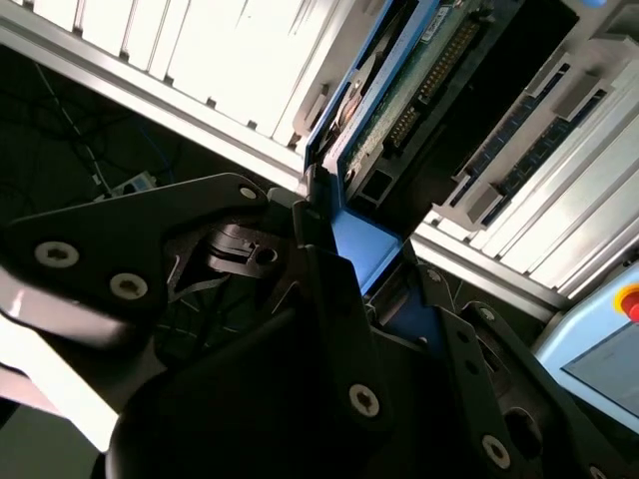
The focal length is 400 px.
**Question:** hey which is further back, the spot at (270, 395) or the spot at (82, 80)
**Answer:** The spot at (82, 80) lies farther out.

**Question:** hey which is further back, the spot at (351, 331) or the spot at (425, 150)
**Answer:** The spot at (425, 150) lies farther out.

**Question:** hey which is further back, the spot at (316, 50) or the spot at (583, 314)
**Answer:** The spot at (583, 314) lies farther out.

